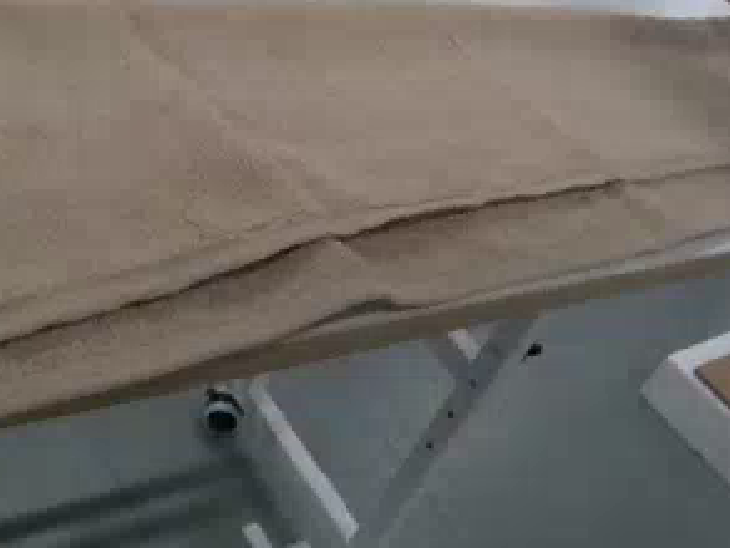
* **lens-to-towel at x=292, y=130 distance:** 36 centimeters
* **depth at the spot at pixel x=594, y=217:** 43 centimeters
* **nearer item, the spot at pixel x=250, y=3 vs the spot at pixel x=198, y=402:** the spot at pixel x=250, y=3
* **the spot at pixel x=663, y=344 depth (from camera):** 207 centimeters
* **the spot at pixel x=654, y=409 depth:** 187 centimeters
